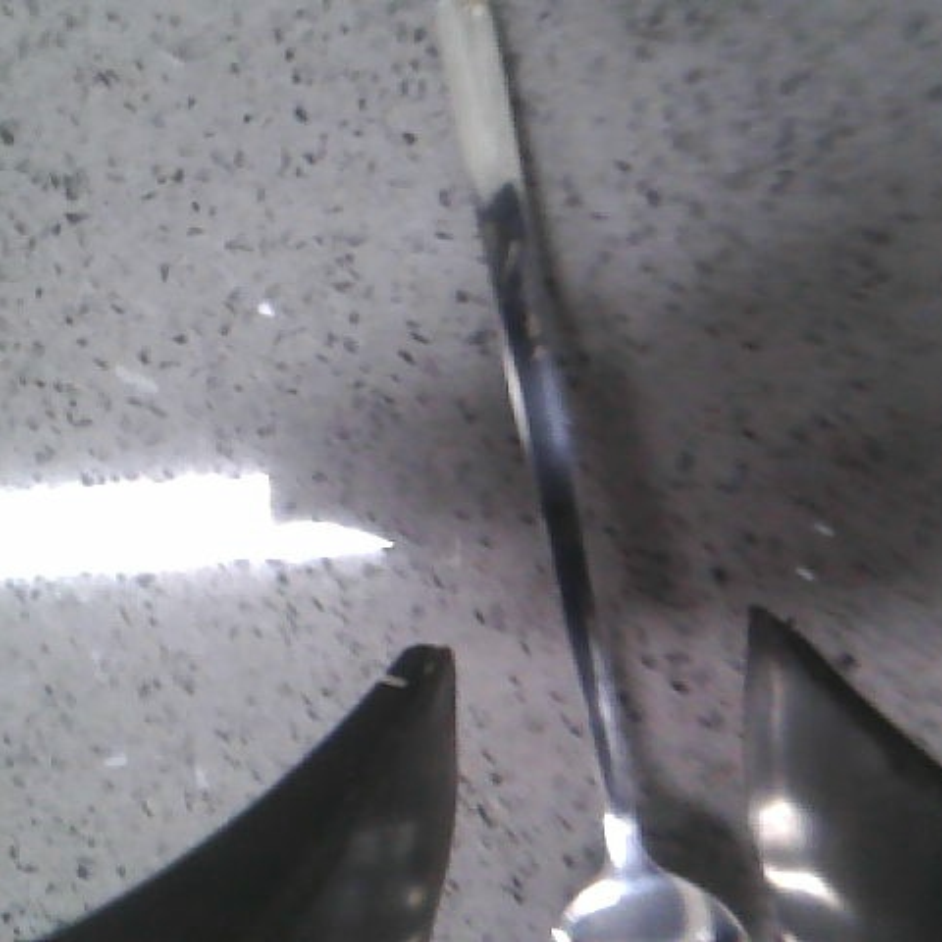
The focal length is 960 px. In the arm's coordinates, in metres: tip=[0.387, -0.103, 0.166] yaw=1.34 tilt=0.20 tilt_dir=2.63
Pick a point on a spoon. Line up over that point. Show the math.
Spoon: at (636, 901)
Spot straight below the gripper: (593, 588)
Error right in the image ~ 0.007 m
Error up in the image ~ -0.059 m
Image right, in the arm's axes = (cos(yaw), sin(yaw)) = (cos(1.34), sin(1.34)) = (0.229, 0.973)
Image up, in the arm's axes = (-sin(yaw), cos(yaw)) = (-0.973, 0.229)
Move = error right * image right + error up * image up = 0.007 * (0.229, 0.973) + (-0.059) * (-0.973, 0.229) = (0.059, -0.007) m
Goal = tip + move = (0.387, -0.103) + (0.059, -0.007) = (0.446, -0.110) m
Distance to move = sqrt(0.059**2 + (-0.007)**2) = 0.059 m
Lined up to begin with (within 0.02 m)? 0.059 >= 0.02, so no
